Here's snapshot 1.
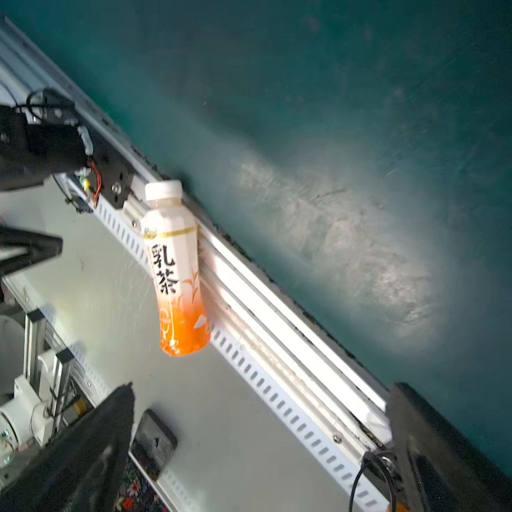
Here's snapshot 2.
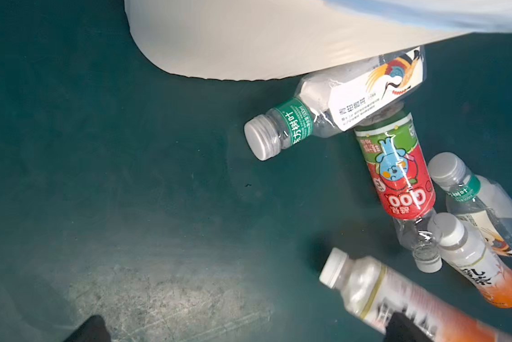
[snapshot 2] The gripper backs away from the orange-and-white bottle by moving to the left.
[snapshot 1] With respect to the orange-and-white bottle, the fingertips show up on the right side of the frame.
